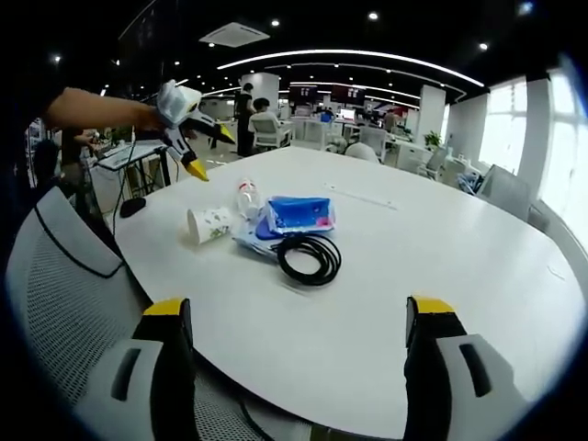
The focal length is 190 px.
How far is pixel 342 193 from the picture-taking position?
62.4 centimetres

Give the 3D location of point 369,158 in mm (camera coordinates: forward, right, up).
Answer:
(2362, 947, 773)

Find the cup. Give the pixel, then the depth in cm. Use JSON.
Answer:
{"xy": [209, 223], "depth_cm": 33.9}

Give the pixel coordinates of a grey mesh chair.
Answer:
[64, 276]

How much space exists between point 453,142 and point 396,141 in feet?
8.87

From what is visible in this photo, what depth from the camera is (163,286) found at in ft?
0.82

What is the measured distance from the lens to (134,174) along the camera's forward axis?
1336 millimetres

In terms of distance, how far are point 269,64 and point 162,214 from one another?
6.01 m

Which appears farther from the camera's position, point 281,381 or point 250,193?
point 250,193

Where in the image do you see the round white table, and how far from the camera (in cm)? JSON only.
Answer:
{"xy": [441, 266], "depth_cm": 32.6}

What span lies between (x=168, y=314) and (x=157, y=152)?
757 millimetres

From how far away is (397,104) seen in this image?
4628 mm

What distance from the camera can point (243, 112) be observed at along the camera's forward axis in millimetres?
3141

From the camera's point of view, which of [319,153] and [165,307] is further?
[319,153]

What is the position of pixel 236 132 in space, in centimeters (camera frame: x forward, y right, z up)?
(385.0, -135.6, 185.9)

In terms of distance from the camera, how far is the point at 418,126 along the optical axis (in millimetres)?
4133

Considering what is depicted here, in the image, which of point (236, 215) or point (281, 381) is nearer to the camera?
point (281, 381)

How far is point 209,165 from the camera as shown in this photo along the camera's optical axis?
329.6cm

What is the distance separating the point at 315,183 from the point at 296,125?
2147 mm

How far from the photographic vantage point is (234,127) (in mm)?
3934
